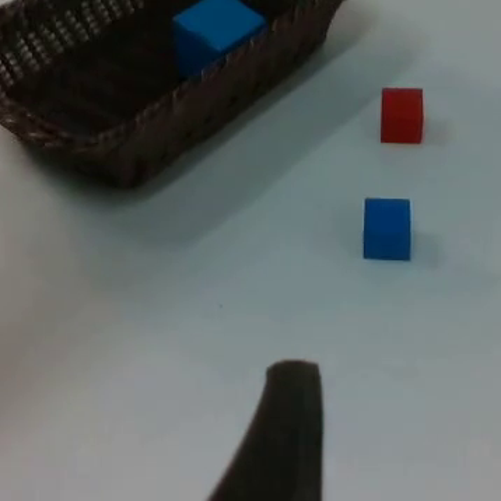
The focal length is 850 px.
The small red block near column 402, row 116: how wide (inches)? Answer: 1.1 inches
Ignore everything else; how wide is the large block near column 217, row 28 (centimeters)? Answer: 6.3 centimeters
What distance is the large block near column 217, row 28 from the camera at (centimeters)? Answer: 60.6 centimeters
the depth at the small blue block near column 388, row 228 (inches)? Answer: 20.2 inches
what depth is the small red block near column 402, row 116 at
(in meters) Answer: 0.590 meters
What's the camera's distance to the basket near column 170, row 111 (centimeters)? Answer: 53.7 centimeters
